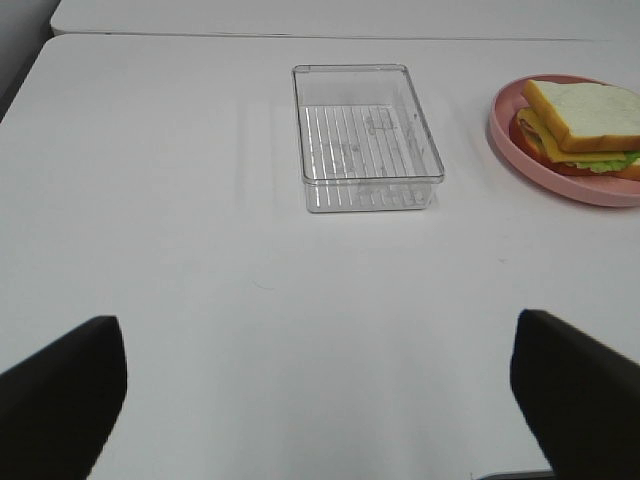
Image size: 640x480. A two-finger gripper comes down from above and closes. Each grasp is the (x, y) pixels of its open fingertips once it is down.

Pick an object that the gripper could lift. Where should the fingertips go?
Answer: [[395, 142], [437, 137]]

